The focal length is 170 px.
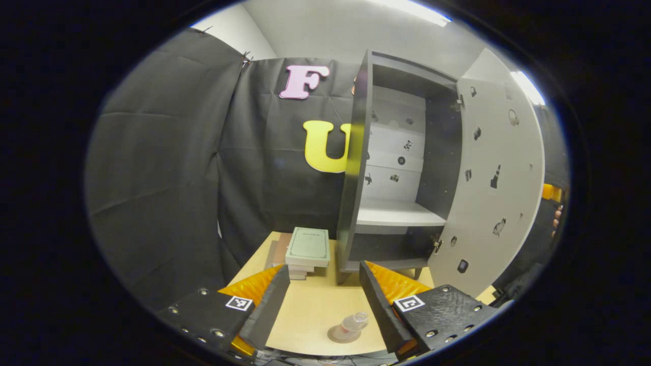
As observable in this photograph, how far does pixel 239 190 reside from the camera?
0.900m

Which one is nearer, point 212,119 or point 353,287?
point 353,287

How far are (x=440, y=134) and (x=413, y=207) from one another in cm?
39.4

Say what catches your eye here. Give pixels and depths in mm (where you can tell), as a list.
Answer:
- coaster [339, 336]
- cabinet [401, 168]: 724 mm

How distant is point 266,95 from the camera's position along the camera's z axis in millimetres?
831

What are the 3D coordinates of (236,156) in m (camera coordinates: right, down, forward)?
(-0.533, -0.195, 0.864)

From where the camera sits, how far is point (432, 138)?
61.6cm

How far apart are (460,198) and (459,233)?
13.4 centimetres

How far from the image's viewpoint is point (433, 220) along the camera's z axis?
49.1cm

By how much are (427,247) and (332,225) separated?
0.590 meters

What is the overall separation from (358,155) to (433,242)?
497 millimetres

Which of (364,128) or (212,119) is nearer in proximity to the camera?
(364,128)

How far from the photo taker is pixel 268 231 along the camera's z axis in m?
0.965

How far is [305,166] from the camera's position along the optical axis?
90.8 centimetres

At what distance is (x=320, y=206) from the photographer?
95.4cm

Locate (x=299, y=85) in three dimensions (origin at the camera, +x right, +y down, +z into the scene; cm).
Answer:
(-15.8, -72.4, 84.1)

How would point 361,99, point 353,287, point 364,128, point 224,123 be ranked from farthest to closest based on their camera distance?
point 224,123
point 353,287
point 361,99
point 364,128

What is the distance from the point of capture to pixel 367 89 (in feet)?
1.238
